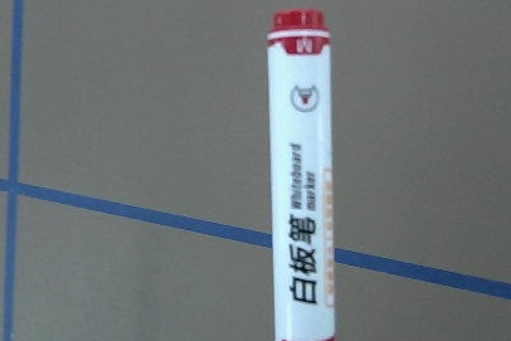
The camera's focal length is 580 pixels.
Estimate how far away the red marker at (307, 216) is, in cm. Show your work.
Real span: about 1.4 cm
Endpoints: (272, 217), (332, 216)
Apparent span = sqrt((332 - 272)^2 + (217 - 216)^2) = 60 px
Distance = focal length * real span / apparent span = 580 * 1.4 / 60 = 13.5 cm
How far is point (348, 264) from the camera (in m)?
0.393
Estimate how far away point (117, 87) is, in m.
0.440
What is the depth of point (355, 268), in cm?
39.1
